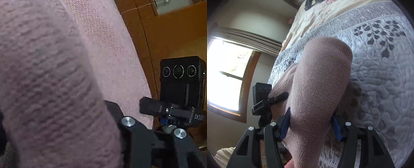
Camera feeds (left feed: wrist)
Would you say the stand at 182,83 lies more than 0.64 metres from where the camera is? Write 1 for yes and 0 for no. 0
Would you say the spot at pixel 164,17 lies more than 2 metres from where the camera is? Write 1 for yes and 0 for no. 0
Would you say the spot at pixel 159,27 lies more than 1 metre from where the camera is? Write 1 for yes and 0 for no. 1
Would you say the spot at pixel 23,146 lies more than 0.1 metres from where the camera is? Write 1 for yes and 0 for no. 0
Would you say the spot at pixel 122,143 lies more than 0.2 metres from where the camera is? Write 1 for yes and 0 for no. 0
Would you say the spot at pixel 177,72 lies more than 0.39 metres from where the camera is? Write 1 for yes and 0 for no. 0
